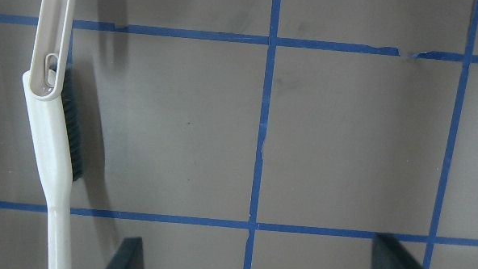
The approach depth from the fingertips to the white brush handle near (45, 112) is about 25.2 cm.
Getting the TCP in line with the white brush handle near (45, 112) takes 21.2 cm left and 3.0 cm up.
